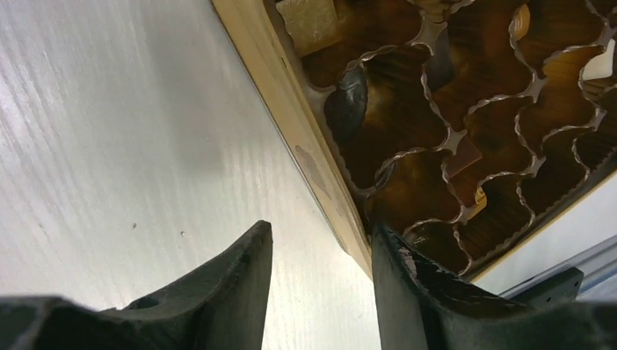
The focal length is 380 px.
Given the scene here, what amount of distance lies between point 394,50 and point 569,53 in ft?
0.302

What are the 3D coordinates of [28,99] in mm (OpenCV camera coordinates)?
(-95, -26, 133)

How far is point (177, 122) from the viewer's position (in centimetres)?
15.6

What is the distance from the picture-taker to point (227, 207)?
0.181m

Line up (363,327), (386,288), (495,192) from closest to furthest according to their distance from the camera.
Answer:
(386,288) → (495,192) → (363,327)

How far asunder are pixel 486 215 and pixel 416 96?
97mm

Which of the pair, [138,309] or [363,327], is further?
[363,327]

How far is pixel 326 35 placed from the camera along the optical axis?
0.138 metres

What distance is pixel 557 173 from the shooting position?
20.1cm

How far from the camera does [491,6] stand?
14.1 cm

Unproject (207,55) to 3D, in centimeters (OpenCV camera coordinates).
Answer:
(-3.9, -4.6, 15.0)

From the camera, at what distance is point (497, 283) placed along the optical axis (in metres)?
0.317

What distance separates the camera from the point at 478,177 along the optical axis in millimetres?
174

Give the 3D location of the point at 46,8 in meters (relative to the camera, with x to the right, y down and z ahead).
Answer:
(-0.084, -0.053, 0.125)

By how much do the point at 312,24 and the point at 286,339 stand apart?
187mm

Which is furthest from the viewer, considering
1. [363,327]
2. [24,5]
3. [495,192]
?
[363,327]

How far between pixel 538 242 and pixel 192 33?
317mm

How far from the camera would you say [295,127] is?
0.139 meters

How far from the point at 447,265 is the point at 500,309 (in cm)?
13.6

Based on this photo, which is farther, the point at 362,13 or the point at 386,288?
the point at 362,13

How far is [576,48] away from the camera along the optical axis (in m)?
0.159

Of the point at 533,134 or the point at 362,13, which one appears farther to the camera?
the point at 533,134

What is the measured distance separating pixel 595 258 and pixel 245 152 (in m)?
0.400
